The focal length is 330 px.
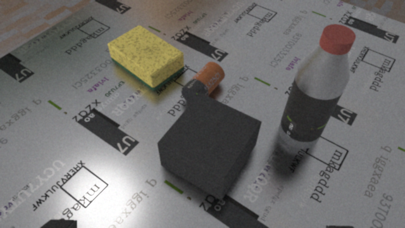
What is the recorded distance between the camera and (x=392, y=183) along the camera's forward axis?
1.279 feet

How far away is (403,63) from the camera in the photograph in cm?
52.1

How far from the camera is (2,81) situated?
0.485 metres

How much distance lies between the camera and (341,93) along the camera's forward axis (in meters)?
0.347

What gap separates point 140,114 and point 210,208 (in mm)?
162

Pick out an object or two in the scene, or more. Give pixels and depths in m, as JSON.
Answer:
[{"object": "battery", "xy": [203, 81], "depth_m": 0.445}, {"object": "bottle", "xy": [317, 88], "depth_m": 0.335}, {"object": "sponge", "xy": [146, 57], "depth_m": 0.472}, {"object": "box", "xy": [208, 144], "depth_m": 0.360}]

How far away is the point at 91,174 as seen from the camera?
0.392 m

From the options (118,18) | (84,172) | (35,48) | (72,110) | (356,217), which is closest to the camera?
(356,217)

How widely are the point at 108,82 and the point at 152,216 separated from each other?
0.218 meters

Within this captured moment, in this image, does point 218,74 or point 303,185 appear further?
point 218,74

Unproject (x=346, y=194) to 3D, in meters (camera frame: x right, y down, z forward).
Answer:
(0.166, 0.093, 0.380)

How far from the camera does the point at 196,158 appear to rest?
1.147 feet

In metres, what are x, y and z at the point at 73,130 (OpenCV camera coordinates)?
(-0.168, 0.021, 0.432)

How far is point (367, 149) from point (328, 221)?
11.8 centimetres

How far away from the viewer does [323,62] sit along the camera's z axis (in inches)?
12.70

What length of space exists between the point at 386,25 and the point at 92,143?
0.528 m

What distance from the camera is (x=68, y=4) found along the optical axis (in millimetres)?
1869

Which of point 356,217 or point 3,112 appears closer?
point 356,217
